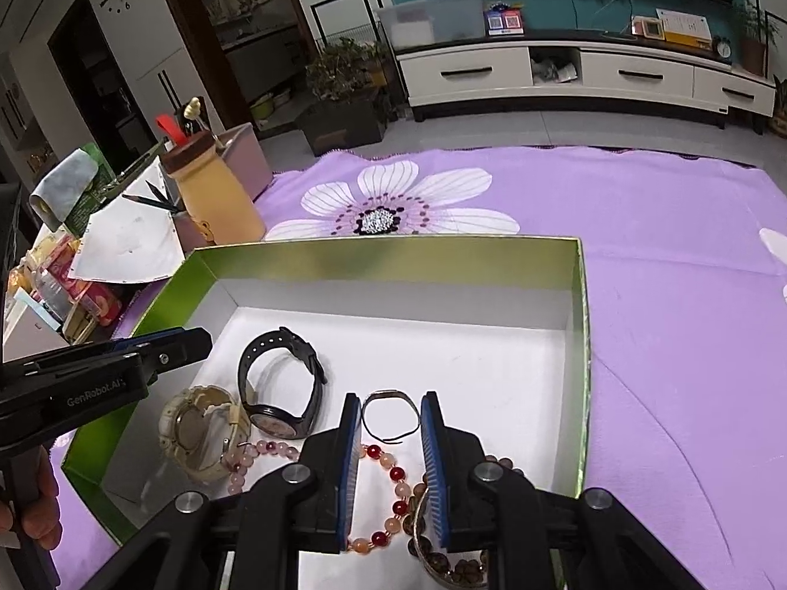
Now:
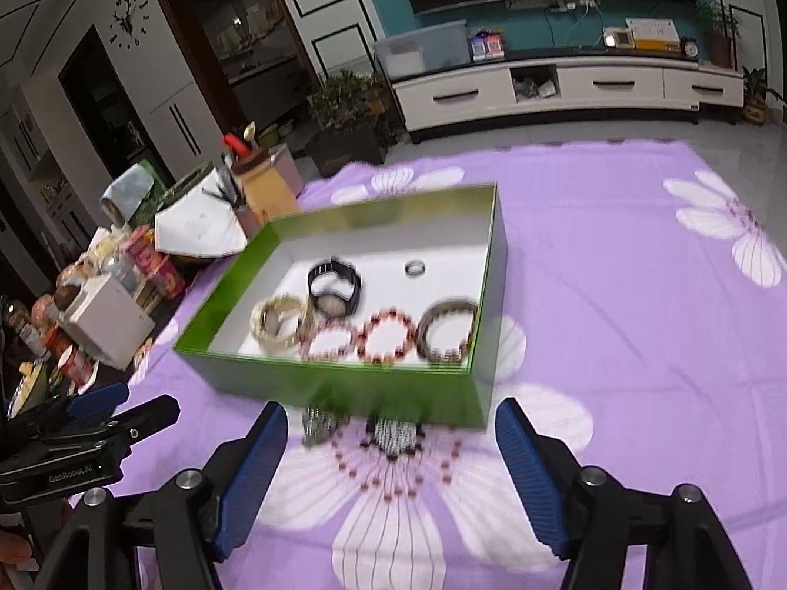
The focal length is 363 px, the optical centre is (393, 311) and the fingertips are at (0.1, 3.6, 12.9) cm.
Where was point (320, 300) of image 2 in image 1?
[255, 416]
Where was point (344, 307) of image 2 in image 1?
[293, 427]
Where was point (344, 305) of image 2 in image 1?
[294, 425]
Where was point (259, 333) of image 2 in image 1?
[170, 455]
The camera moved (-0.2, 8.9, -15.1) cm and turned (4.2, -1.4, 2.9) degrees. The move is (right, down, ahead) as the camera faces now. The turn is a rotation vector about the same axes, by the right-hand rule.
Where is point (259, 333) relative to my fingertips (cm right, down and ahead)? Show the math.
Same point in image 1: (170, 455)
Lens distortion: too large to triangulate
Depth ~ 33.1 cm
Right of the camera ~ -12.9 cm
Down from the camera ~ 2.1 cm
Offset = (right, down, depth) - fingertips = (-12.9, 2.1, 33.1) - (0.1, 3.6, 12.9) = (-13.0, -1.5, 20.2) cm
Between the fingers? no
